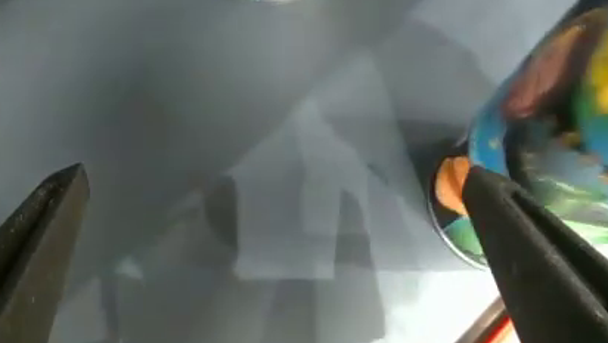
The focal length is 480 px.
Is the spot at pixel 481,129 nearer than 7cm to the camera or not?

No

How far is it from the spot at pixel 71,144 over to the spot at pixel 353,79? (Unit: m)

About 0.137m

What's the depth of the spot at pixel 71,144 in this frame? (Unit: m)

About 0.218m

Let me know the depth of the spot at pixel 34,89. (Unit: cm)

About 22.6cm

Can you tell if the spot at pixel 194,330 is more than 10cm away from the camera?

Yes

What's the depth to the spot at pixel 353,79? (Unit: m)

About 0.237m

